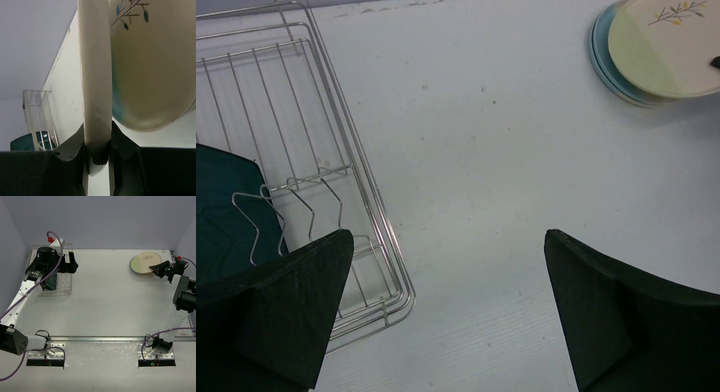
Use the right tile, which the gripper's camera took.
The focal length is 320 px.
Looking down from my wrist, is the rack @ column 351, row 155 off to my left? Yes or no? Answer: yes
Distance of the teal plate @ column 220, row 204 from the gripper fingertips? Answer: My estimate: 289 millimetres.
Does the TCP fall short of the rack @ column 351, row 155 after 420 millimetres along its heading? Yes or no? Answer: no
